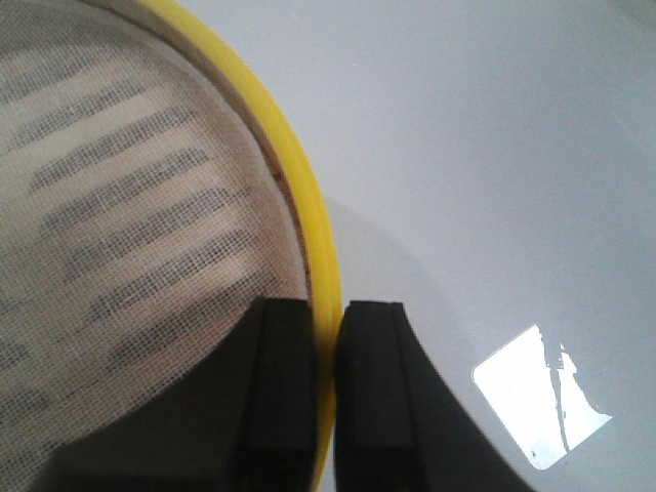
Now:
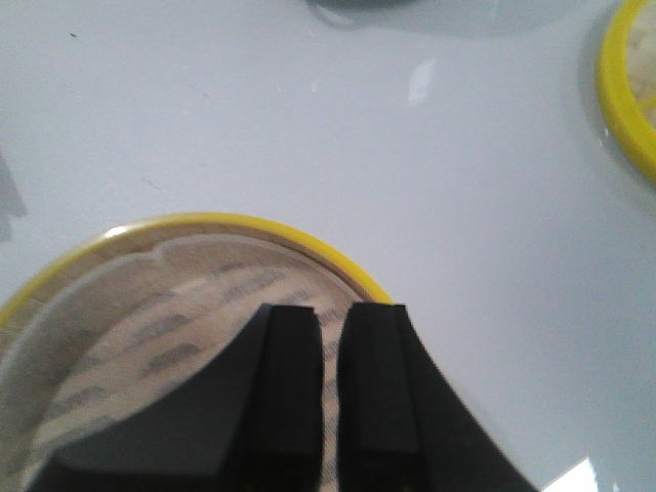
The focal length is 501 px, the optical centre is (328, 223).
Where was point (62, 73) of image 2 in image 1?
out of view
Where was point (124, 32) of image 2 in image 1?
out of view
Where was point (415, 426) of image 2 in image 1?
on the gripper
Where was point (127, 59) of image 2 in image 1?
out of view
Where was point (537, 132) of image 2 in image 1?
out of view
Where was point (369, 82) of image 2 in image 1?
out of view
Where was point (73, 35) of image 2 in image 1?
out of view
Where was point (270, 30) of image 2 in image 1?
out of view
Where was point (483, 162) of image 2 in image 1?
out of view
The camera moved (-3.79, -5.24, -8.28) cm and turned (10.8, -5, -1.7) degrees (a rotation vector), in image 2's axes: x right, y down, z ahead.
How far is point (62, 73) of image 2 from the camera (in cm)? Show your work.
Same point in image 1: out of view, so can't triangulate
Depth by eye ≈ 43.5 cm
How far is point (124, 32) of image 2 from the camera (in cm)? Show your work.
Same point in image 1: out of view, so can't triangulate
Depth by eye ≈ 44.7 cm
